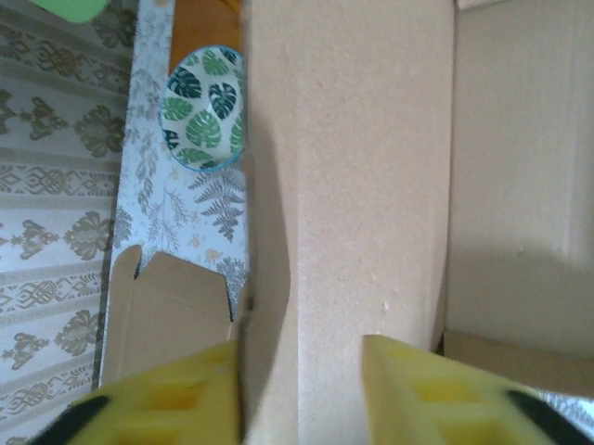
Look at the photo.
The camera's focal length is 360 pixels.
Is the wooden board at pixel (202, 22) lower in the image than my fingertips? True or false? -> False
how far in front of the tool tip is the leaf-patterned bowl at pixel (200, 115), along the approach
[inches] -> 14 in
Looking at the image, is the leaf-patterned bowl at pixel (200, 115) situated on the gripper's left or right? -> Left
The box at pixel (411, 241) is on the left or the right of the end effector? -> Right
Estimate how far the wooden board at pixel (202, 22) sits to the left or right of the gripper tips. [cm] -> Left by 11 cm
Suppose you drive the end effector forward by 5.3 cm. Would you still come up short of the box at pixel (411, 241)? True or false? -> True
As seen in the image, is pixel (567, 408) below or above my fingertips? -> Below
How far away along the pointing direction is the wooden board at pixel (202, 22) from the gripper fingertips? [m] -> 0.39 m
